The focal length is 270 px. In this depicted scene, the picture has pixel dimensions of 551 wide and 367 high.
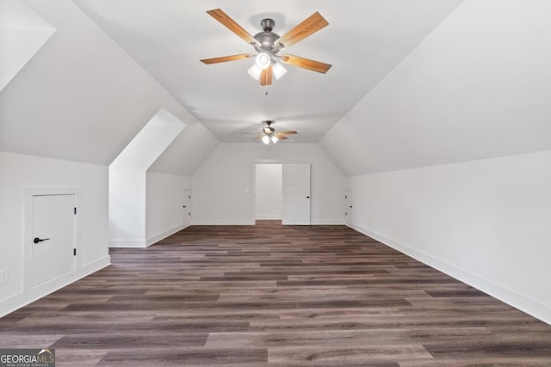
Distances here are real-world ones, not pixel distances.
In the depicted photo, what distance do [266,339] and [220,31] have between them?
8.84 ft

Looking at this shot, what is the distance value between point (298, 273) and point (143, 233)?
3.31 meters

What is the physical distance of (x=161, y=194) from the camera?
608cm

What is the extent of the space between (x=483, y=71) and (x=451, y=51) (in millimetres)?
311

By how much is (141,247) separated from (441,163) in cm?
541

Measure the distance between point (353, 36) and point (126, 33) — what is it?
208 cm

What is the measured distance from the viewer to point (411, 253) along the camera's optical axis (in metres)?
4.63

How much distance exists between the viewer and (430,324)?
2.39 metres

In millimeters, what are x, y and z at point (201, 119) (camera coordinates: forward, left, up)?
(5523, 1525, 1304)

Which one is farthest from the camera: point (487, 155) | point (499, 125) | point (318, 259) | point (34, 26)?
point (318, 259)

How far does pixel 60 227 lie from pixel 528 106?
4888 mm

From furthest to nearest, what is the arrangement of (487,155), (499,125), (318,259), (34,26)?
1. (318,259)
2. (487,155)
3. (499,125)
4. (34,26)

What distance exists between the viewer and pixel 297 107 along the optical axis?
4.73 metres

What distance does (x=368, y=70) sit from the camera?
3.20m

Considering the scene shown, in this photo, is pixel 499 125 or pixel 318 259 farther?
pixel 318 259

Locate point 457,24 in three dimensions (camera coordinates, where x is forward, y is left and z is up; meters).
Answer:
(2.12, -1.43, 1.25)

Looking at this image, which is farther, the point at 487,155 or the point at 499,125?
the point at 487,155

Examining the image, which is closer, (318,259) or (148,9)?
(148,9)

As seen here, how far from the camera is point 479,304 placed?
278 cm

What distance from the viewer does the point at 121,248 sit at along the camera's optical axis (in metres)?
5.19

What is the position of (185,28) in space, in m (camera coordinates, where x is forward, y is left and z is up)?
(2.41, 0.80, 1.38)

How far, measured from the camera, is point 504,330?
230 cm

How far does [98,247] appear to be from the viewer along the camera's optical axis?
13.0ft
